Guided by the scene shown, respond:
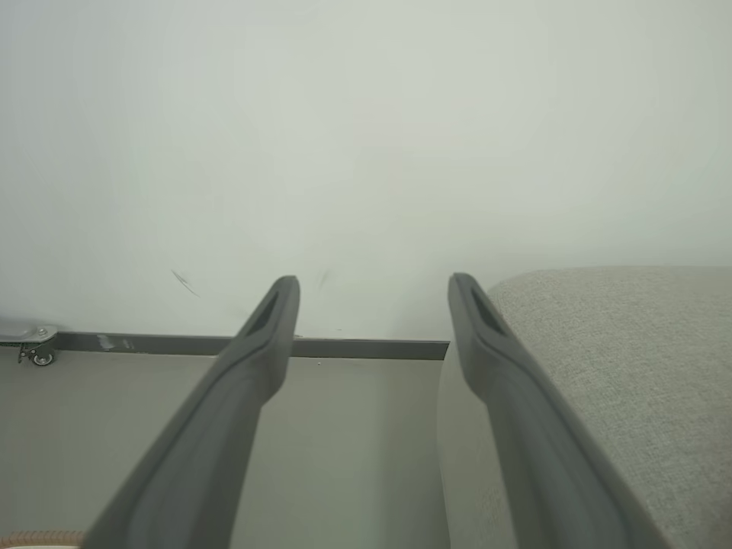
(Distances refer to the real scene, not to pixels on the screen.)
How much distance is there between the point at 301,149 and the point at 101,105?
0.987ft

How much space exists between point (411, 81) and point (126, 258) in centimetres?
56.5

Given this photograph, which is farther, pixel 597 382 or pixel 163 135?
pixel 163 135

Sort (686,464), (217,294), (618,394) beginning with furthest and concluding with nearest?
(217,294) → (618,394) → (686,464)

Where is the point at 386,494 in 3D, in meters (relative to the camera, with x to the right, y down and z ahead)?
(0.029, 0.320, 0.530)

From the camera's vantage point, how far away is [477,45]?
50.1cm

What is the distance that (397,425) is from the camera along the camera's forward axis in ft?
2.079

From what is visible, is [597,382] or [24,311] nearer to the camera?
[597,382]

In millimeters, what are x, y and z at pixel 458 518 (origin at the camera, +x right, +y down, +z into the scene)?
(82, 216, 323)

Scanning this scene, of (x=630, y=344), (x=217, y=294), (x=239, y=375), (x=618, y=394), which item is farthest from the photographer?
(x=217, y=294)

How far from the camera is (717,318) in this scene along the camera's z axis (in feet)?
0.931

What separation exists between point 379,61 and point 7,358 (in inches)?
36.39

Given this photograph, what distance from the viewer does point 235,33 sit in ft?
1.663

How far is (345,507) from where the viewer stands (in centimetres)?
51.3

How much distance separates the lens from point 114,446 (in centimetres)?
58.1

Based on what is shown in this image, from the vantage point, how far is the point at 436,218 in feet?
2.028

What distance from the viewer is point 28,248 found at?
0.673 meters

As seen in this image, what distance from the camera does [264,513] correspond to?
50.3cm

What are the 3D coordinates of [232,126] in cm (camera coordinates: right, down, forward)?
(-19.5, -21.6, 56.3)

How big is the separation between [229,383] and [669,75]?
659 mm

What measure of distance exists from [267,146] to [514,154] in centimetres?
36.1

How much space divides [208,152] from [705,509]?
64.9 centimetres
